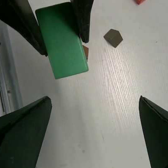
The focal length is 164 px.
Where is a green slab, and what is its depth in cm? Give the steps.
Position in the image: (62, 42)
Edges: (52, 6), (72, 75)
Size in pixels = √((72 - 52)² + (75 - 6)²) = 72 px
Actual size ≈ 5.8 cm
Distance from the camera = focal length · actual size / size in pixels = 164 · 5.8 / 72 = 13.2 cm
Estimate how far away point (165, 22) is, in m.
0.408
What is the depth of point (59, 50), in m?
0.134
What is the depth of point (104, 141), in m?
0.370
